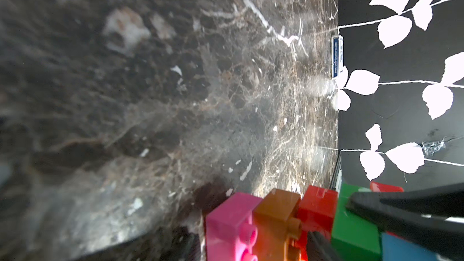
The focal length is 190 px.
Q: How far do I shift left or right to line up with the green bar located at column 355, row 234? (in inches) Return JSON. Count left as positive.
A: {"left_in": -1.9}
